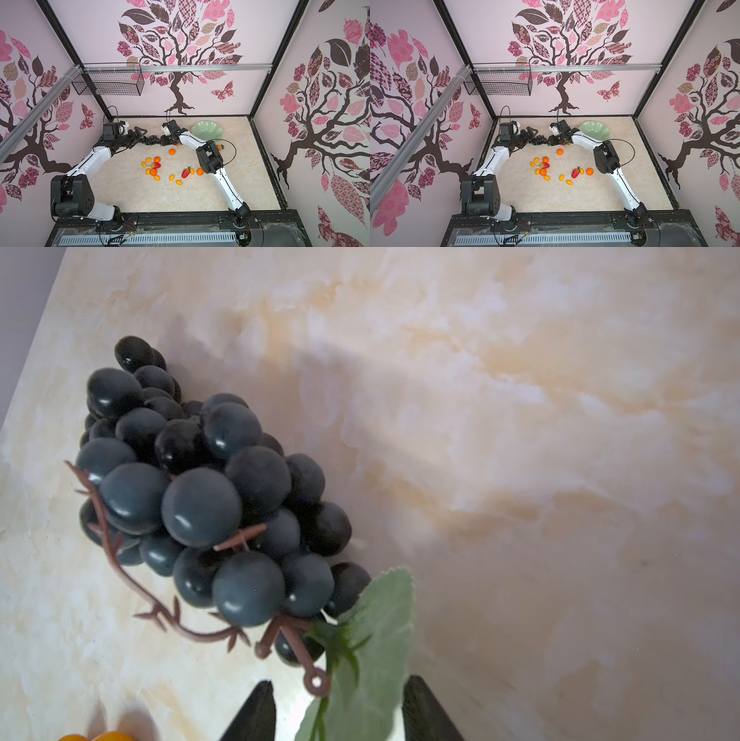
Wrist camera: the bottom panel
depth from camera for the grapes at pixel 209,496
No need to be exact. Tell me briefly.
Depth: 8 cm.
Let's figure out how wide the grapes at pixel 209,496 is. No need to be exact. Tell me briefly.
roughly 2 cm
